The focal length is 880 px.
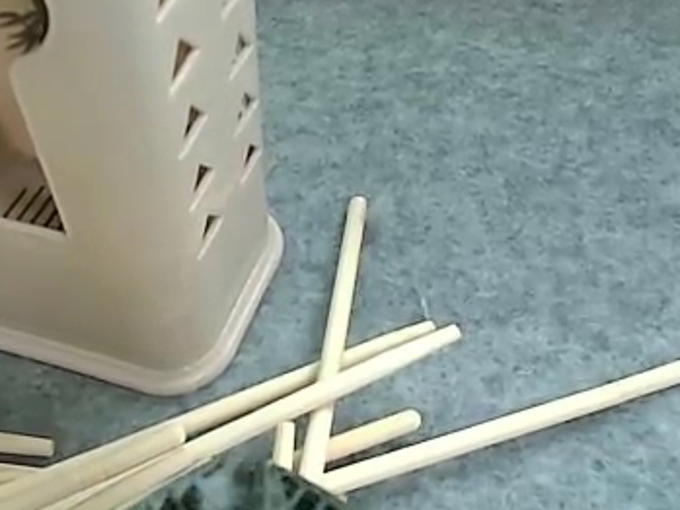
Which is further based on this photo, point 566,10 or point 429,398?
point 566,10

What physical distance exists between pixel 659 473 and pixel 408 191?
11.5cm

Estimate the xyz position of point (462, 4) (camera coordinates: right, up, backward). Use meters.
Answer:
(0.048, 0.098, -0.355)

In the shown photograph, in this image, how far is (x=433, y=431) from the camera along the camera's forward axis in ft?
0.735

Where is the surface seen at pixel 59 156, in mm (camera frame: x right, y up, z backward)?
(-56, 20, -176)

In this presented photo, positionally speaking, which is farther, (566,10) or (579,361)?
(566,10)

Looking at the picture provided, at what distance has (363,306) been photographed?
25.2 cm

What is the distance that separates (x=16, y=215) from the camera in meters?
0.201

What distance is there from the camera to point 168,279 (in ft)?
0.671

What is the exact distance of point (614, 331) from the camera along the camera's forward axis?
0.246m

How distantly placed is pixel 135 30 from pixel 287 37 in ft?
0.621

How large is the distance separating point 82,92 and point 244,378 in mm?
99

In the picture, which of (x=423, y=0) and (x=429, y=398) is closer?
(x=429, y=398)

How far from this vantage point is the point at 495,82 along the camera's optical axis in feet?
1.053

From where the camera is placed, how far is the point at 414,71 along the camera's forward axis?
1.072ft

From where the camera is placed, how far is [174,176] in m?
0.185

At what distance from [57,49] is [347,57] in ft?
0.617

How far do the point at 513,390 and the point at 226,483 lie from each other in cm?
13.6

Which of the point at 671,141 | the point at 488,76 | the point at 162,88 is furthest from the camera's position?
the point at 488,76

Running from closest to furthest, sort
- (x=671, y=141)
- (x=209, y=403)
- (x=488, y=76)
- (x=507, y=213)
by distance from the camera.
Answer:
(x=209, y=403)
(x=507, y=213)
(x=671, y=141)
(x=488, y=76)

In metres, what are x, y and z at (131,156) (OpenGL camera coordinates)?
(-0.042, 0.020, -0.175)

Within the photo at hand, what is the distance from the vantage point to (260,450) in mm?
217

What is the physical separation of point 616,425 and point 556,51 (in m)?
0.161
